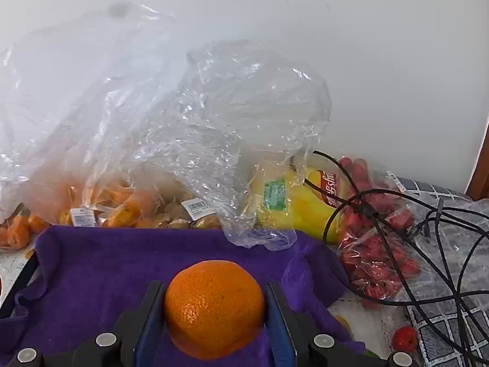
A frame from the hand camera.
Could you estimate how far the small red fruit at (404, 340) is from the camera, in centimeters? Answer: 18.5 cm
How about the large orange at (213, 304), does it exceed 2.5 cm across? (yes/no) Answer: yes
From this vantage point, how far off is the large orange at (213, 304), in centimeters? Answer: 9.9 cm
